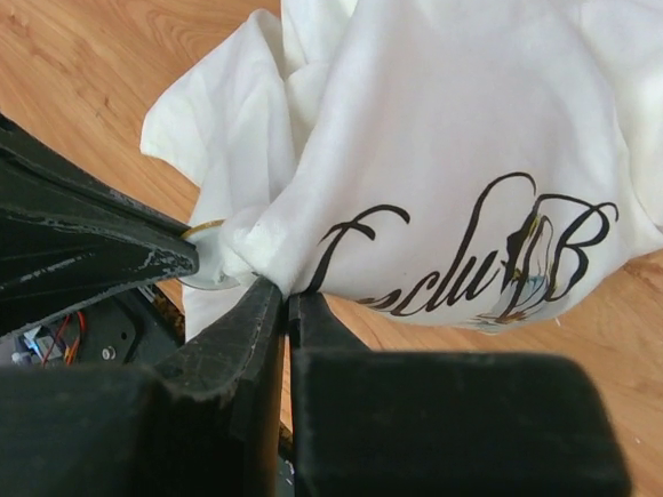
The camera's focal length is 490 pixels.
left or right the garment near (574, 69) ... right
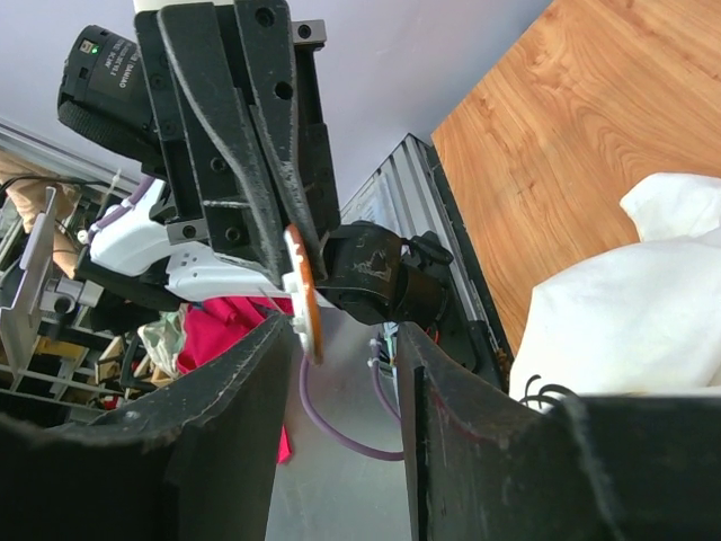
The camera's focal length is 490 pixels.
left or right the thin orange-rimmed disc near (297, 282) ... left
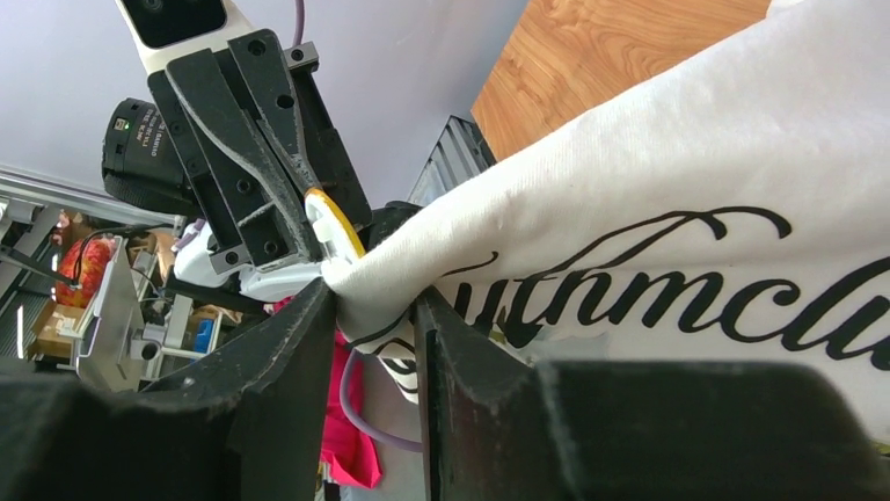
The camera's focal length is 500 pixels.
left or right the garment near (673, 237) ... right
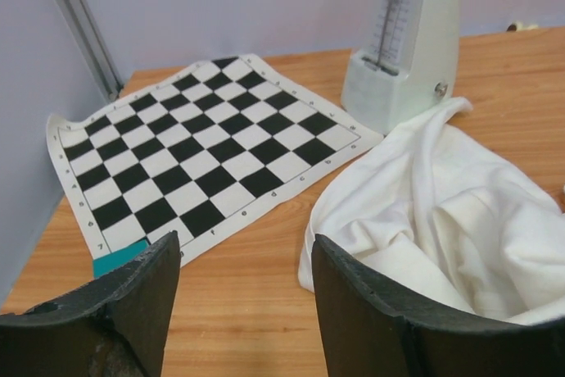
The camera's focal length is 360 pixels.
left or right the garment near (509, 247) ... right
